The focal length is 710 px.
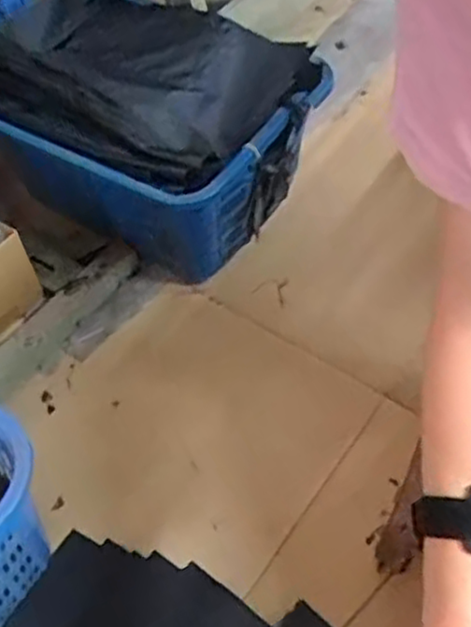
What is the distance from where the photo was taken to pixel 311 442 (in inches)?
41.47

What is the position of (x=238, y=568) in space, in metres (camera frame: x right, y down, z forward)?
(0.004, 0.343, 0.954)

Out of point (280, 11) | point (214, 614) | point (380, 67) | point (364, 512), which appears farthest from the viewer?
point (380, 67)

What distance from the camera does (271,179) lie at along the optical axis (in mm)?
1098

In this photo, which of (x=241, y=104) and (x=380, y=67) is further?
(x=380, y=67)

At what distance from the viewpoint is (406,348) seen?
3.700ft

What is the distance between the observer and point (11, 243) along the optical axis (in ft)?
3.49

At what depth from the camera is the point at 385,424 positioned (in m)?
1.06

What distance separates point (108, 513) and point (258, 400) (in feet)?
0.91

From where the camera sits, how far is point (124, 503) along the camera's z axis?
1001mm

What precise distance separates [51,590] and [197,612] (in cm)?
19.8

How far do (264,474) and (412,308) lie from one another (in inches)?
14.75

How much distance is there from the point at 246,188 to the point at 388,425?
1.349 ft

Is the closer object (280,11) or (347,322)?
(347,322)

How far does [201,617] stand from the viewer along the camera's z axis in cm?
89.7

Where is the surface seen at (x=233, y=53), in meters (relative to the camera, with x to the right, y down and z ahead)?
(-0.004, -0.402, 1.093)

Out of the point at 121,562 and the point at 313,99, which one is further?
the point at 313,99

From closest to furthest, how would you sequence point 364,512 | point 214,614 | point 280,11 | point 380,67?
point 214,614
point 364,512
point 280,11
point 380,67

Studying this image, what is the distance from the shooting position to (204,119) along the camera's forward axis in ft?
3.48

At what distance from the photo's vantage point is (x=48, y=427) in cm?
107.7

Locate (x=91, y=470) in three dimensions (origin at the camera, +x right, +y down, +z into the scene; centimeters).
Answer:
(-21.3, 23.2, 103.5)

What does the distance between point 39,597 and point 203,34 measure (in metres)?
0.86

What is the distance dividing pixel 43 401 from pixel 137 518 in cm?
25.3
